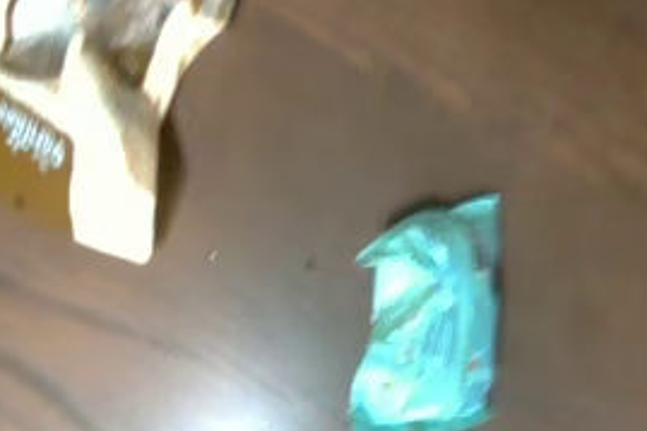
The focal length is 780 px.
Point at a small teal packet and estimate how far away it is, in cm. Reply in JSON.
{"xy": [422, 381], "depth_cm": 37.9}
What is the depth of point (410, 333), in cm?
38.3
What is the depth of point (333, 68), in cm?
43.3
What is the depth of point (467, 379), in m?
0.39
